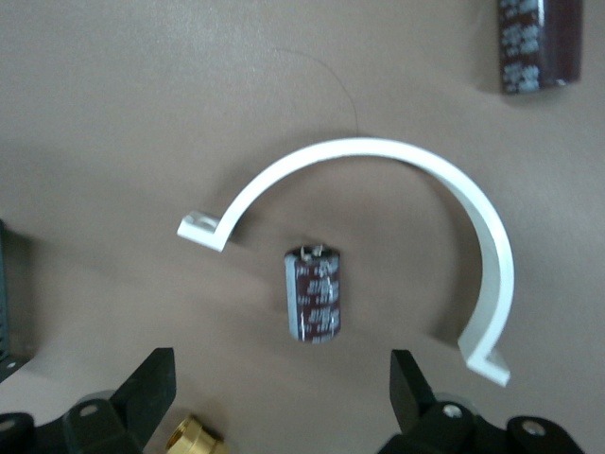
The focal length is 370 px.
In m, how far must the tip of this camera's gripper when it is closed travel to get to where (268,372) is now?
0.079

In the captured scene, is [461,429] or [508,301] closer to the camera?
[461,429]

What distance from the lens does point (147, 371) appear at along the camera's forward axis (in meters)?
0.129

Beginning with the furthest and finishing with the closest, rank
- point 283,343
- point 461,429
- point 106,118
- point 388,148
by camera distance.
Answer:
point 283,343, point 106,118, point 388,148, point 461,429

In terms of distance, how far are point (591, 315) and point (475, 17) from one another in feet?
0.595

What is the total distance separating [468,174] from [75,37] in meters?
0.219

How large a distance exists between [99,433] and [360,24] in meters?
0.195

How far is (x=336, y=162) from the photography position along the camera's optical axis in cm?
20.0

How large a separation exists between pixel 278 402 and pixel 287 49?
8.41 inches

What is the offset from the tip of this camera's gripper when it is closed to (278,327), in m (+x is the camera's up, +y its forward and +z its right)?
(0.002, 0.063, -0.007)

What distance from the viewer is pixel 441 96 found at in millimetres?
188

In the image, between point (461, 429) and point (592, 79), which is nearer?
point (461, 429)

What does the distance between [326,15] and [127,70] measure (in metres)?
0.107

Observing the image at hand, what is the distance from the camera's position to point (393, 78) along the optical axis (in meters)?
0.187

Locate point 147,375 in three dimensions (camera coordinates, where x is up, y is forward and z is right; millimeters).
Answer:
(-50, 127, -55)

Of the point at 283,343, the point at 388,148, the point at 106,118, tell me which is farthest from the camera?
the point at 283,343

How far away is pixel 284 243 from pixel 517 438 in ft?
0.477

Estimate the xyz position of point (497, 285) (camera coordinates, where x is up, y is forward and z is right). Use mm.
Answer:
(-28, 192, 101)

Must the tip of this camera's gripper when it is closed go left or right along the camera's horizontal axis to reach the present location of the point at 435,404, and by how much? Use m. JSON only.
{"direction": "right", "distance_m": 0.052}

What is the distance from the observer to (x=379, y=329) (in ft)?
0.737

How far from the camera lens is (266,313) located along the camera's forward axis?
0.225m

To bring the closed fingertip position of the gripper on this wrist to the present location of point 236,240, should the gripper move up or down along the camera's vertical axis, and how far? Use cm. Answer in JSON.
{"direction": "up", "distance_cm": 5.7}

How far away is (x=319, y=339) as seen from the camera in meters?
0.197

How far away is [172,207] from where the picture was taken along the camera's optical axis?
8.27 inches

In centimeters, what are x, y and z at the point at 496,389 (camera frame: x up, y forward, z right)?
(-10.1, 23.2, 12.2)

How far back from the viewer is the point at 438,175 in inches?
7.13
